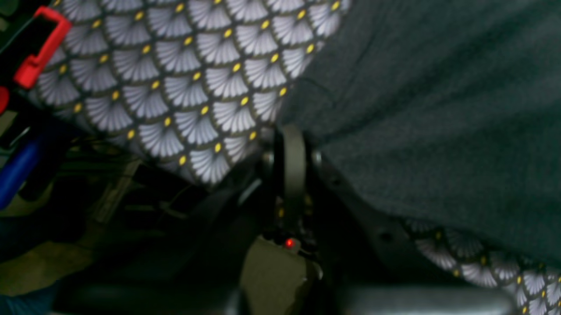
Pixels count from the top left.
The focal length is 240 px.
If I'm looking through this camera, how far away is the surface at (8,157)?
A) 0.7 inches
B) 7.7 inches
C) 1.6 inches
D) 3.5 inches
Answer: B
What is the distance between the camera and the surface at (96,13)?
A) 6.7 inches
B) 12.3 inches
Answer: A
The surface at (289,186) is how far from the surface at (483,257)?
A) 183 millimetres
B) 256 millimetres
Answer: A
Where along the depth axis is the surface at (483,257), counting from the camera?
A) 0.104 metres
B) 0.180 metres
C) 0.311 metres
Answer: B
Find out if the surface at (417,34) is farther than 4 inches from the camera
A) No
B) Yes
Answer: B
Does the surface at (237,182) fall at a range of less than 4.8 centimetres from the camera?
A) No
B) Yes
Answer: A
